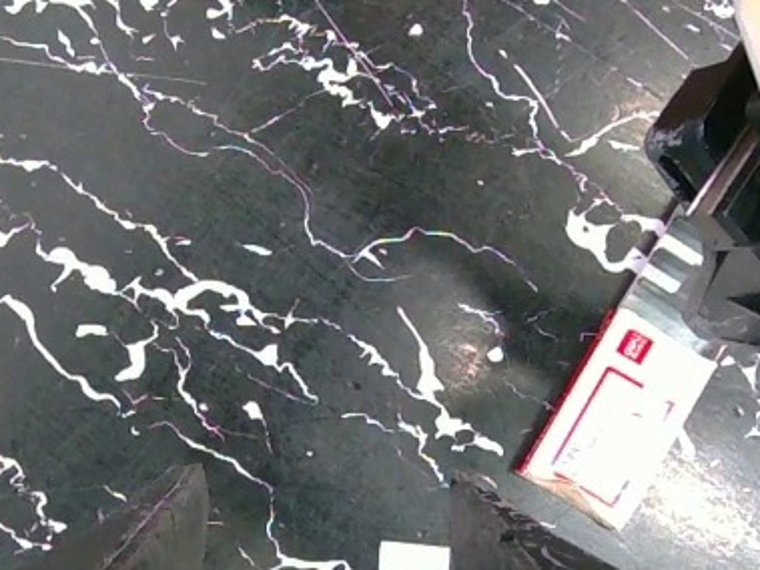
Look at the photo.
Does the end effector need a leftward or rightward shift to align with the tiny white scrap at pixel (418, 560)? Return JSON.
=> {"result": "right"}
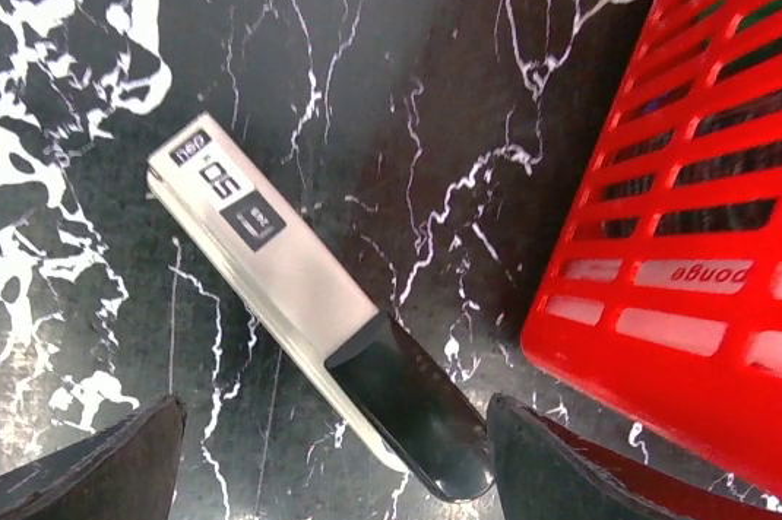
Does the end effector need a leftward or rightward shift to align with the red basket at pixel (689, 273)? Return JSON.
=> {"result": "right"}
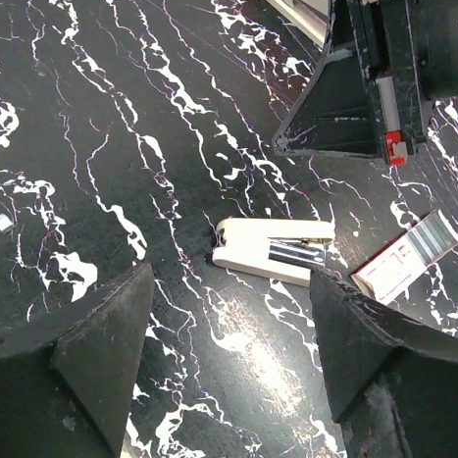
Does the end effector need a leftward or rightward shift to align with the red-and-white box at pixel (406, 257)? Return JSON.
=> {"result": "right"}
